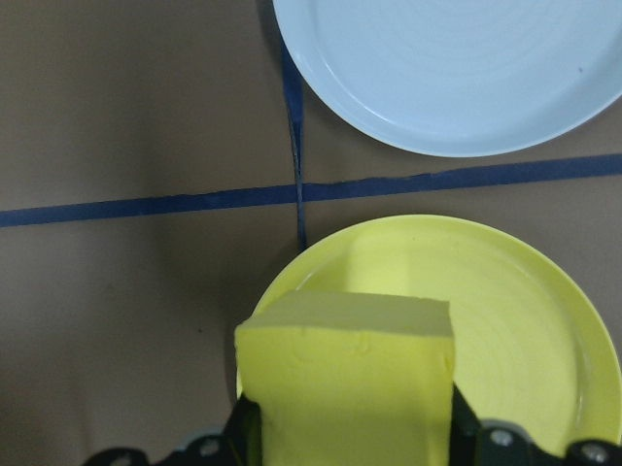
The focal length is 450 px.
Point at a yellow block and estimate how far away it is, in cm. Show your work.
Location: (346, 375)
Edge pixels: (238, 378), (452, 378)
Size in pixels = 452 - 238 = 214 px
Real size: about 6.1 cm
Distance = focal length * real size / size in pixels = 450 * 6.1 / 214 = 12.8 cm
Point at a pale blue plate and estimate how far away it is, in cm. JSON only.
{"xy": [446, 68], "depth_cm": 22.2}
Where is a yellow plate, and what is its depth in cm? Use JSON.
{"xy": [544, 319], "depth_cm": 22.7}
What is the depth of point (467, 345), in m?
0.24
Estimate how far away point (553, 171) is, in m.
0.22
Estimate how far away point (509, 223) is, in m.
0.23
